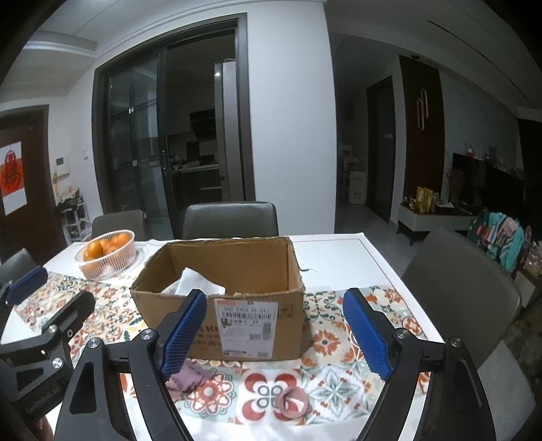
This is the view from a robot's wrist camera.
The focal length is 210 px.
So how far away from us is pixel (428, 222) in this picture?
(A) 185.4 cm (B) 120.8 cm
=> (A) 185.4 cm
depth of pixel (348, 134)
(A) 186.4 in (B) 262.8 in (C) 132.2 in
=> (C) 132.2 in
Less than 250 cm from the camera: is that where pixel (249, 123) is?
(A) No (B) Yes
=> (B) Yes
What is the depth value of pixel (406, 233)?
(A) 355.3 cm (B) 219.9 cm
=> (B) 219.9 cm
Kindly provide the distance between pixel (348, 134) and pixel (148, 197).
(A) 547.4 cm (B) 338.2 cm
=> (B) 338.2 cm
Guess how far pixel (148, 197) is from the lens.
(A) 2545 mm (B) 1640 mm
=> (B) 1640 mm
